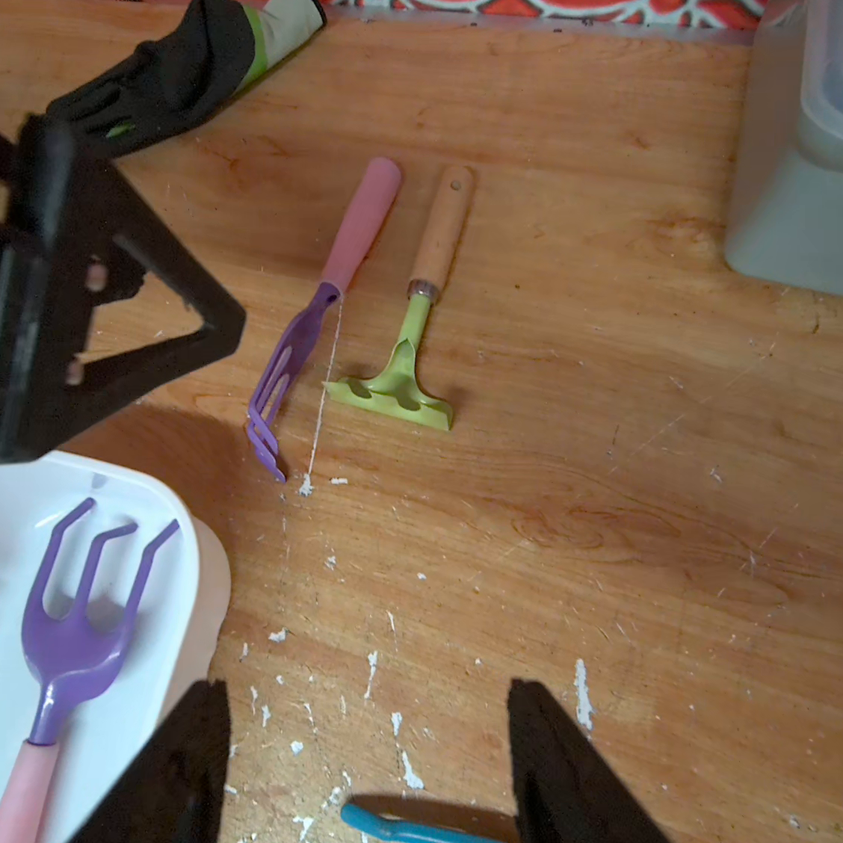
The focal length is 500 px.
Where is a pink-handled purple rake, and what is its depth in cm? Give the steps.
Position in the image: (380, 184)
Endpoints: (260, 460), (377, 157)
Size in pixels = √((377 - 260)² + (460 - 157)²) = 325 px
Real size ≈ 20.9 cm
Distance = focal length × real size / size in pixels = 500 × 20.9 / 325 = 32.2 cm
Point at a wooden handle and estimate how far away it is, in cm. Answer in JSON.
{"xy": [455, 187], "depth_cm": 32.9}
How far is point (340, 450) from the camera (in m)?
0.300
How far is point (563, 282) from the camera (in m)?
0.315
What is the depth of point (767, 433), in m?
0.267
